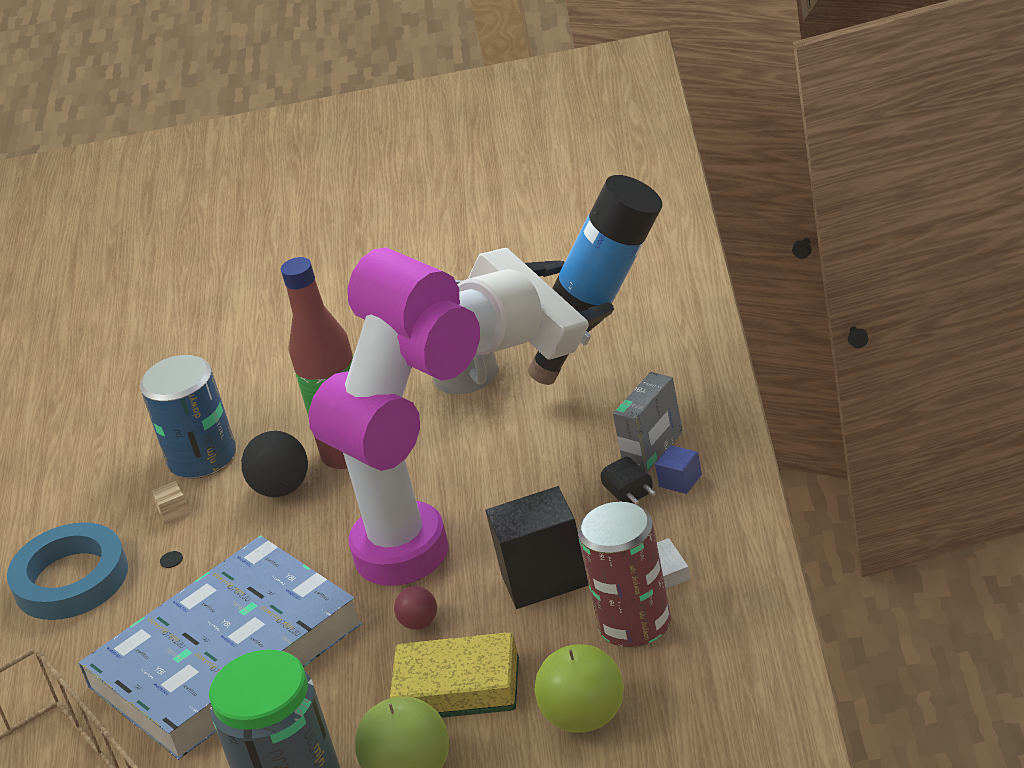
Depth to the jar near (270, 714), please. Answer in feet. 6.1 feet
Depth to the box near (648, 420), please. Answer in feet. 7.3 feet
Depth to the coin near (171, 559), please. Answer in feet. 7.5 feet
